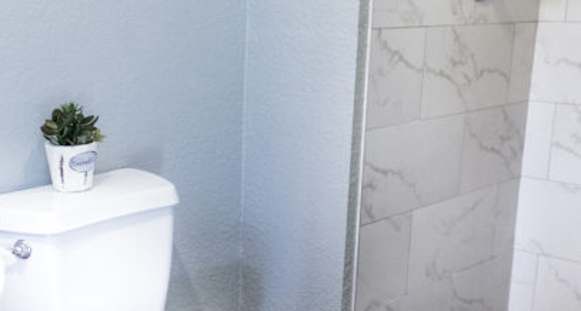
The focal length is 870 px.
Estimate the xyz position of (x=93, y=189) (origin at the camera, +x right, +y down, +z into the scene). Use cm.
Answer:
(-42, 7, 185)

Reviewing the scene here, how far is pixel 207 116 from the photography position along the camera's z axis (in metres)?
2.28

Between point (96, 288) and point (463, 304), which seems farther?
point (463, 304)

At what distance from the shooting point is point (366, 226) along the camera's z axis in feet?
7.44

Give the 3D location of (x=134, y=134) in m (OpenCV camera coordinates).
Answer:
(-0.38, -0.05, 2.11)

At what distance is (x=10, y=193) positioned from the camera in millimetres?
1832

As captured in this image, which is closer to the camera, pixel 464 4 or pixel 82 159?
pixel 82 159

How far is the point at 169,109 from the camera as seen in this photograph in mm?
2176

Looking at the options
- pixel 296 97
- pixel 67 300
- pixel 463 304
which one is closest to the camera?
pixel 67 300

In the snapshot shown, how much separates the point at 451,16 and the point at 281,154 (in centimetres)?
59

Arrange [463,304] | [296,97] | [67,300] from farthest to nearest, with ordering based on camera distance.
[463,304], [296,97], [67,300]

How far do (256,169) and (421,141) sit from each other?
448mm

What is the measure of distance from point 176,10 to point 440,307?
46.1 inches

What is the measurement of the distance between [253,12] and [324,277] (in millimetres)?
718

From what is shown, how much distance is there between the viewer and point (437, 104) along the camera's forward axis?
242 cm

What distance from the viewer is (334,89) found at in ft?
7.14

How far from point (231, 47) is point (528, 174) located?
44.8 inches

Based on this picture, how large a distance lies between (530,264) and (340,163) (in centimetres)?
104

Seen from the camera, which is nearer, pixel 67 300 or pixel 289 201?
pixel 67 300

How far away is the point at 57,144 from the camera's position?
1.82 meters

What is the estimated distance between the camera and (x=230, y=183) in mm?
2384

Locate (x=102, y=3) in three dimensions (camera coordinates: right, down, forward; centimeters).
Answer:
(-43, -34, 197)

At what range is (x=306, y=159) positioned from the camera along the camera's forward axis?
2.26 meters
